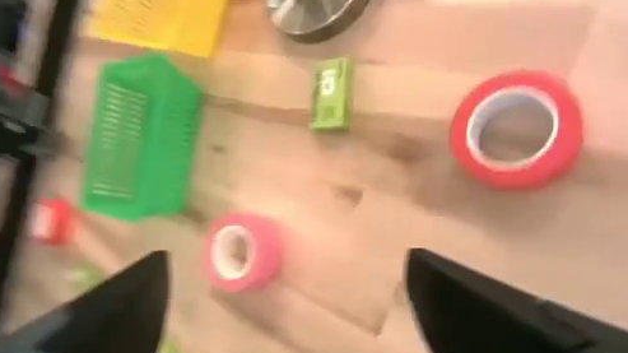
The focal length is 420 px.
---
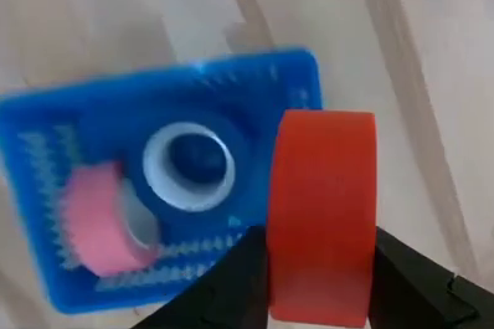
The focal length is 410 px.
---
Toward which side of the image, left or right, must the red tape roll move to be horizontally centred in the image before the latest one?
Left
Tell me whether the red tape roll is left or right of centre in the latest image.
Right
